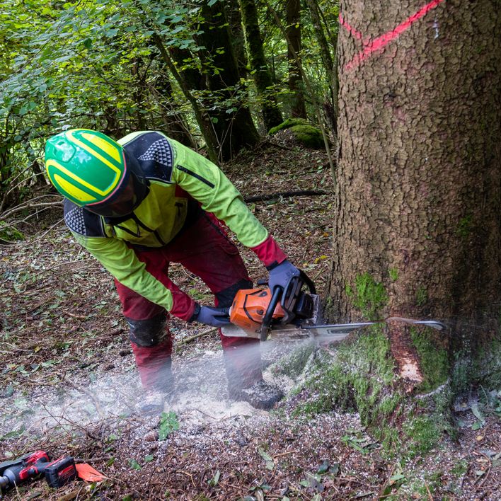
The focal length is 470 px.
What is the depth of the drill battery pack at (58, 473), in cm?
234.6
